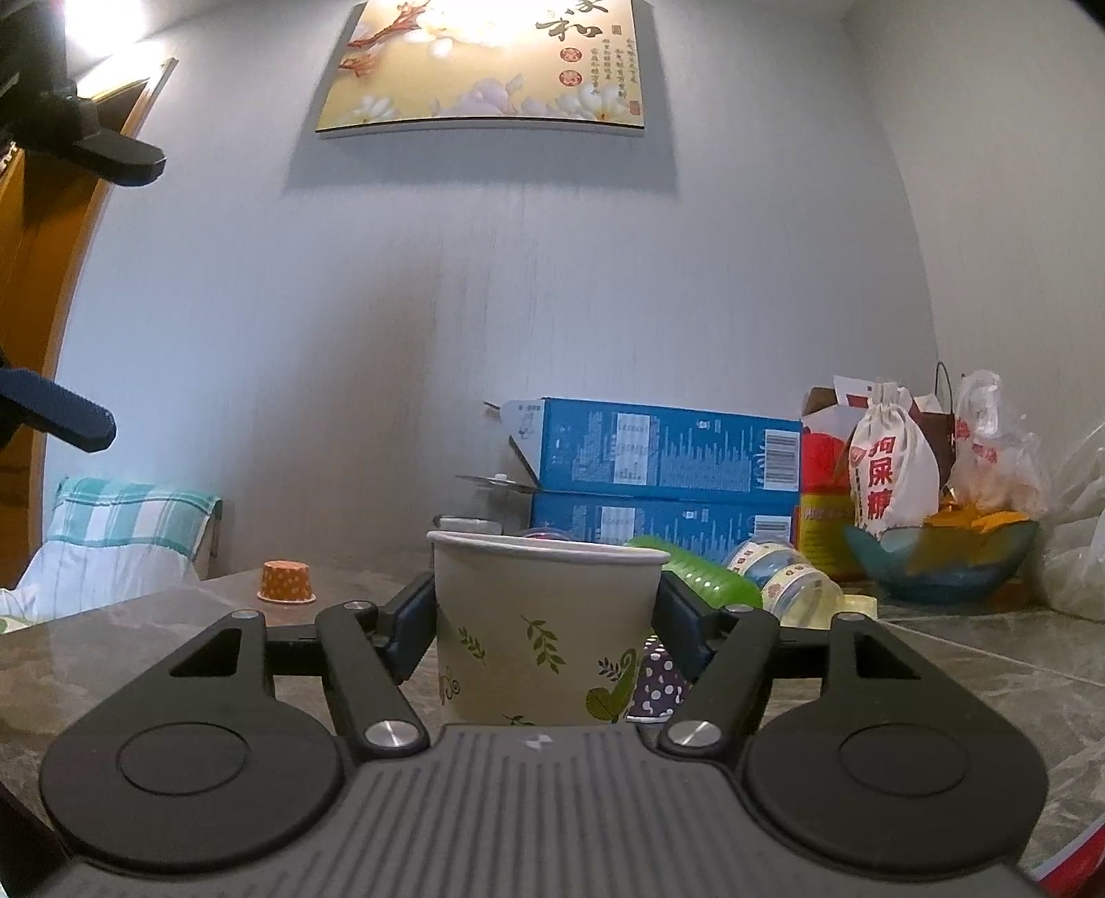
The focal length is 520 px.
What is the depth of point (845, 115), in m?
0.914
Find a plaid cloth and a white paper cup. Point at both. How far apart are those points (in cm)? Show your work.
Plaid cloth: at (147, 512), depth ≈ 68.2 cm
White paper cup: at (543, 625), depth ≈ 10.5 cm
Difference in the image plane ≈ 67.3 cm
Depth difference = 68.2 - 10.5 = 57.7 cm
Total distance = sqrt(difference in the image plane^2 + depth difference^2) = sqrt(67.3^2 + 57.7^2) = 88.6 cm
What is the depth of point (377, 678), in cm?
7.0
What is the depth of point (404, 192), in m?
0.854
